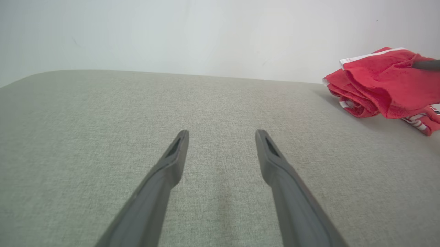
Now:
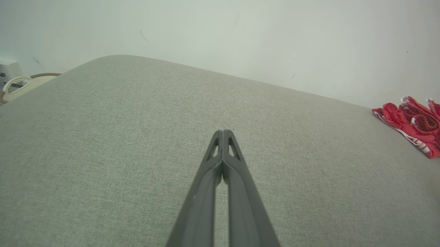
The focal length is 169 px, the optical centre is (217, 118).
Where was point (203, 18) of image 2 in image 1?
[147, 11]
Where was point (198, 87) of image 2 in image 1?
[142, 100]
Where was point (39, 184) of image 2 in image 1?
out of view
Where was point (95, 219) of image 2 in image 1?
out of view
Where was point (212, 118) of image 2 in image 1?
[160, 145]
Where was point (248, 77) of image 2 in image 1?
[214, 73]
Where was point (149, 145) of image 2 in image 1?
[50, 220]
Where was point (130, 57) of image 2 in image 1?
[55, 74]
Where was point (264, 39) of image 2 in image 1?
[224, 27]
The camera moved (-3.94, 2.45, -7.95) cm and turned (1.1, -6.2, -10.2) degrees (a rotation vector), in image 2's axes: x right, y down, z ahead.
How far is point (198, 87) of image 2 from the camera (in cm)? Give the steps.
Same point in image 1: (142, 100)
Lens distortion: small
Corrected for the turn = (142, 100) rotated by (-1.1, 6.2, 10.2) degrees = (167, 93)
Shift in x = 167 − 198 = -31 px
Pixels from centre = 167 − 217 = -50 px
Depth = (focal length × move right − pixels from centre × move ahead) / shift = (169 × (-3.94) − (-50) × (-7.95)) / (-31) = (-665.86 − 397.5) / (-31) = -1063.36 / (-31) = 34.3 cm
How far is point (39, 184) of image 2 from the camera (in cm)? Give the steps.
Same point in image 1: out of view, so can't triangulate
Depth ≈ 15.8 cm
